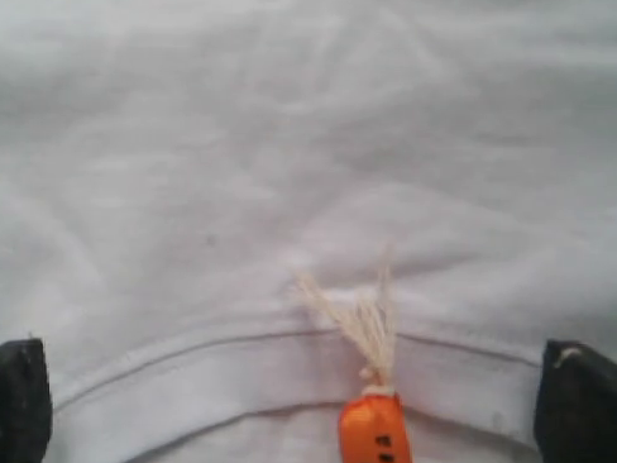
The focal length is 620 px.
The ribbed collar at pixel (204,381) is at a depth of fourteen centimetres.
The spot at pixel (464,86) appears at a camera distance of twelve centimetres.
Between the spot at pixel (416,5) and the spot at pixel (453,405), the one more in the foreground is the spot at pixel (416,5).
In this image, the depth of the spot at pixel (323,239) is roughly thirteen centimetres.
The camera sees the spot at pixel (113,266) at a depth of fourteen centimetres.
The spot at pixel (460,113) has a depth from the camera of thirteen centimetres.
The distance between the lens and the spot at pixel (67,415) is fifteen centimetres.
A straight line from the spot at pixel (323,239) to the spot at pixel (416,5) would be five centimetres long.
